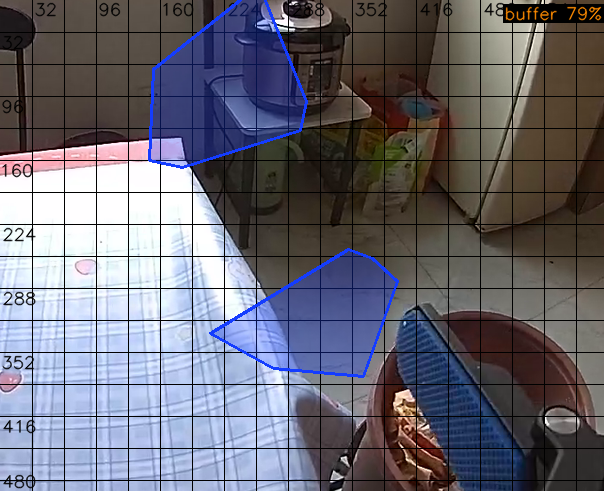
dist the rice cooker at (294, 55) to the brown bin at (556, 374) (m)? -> 0.97
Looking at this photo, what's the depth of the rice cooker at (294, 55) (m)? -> 1.24
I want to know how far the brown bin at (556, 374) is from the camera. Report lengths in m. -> 0.56
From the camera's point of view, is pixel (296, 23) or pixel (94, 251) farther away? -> pixel (296, 23)
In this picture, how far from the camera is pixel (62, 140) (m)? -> 1.53
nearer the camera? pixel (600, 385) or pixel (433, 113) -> pixel (600, 385)
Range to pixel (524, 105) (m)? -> 1.42
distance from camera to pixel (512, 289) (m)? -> 1.62
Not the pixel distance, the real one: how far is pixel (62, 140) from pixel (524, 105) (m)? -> 1.43
